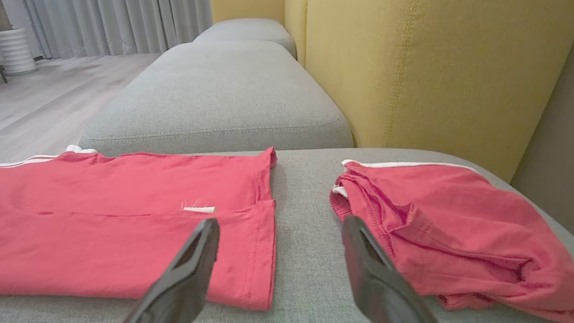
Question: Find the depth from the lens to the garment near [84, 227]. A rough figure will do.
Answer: ~24 cm

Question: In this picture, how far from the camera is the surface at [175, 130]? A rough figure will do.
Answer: ~58 cm

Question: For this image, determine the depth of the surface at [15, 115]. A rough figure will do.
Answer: ~174 cm

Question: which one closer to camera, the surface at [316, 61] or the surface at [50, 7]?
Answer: the surface at [316, 61]

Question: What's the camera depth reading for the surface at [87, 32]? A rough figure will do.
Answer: ~335 cm

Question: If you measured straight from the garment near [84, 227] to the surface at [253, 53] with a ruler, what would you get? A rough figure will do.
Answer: ~97 cm

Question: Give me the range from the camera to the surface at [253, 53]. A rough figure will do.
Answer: ~111 cm

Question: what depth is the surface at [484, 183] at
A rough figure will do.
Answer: ~29 cm

